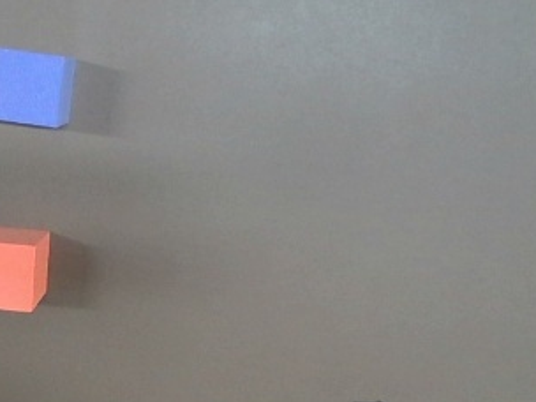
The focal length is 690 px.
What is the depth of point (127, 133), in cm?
63.7
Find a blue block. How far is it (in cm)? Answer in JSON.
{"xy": [29, 85], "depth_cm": 57.3}
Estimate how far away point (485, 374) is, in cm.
66.6
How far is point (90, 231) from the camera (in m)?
0.651
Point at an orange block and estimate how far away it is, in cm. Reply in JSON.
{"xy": [6, 258], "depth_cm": 59.2}
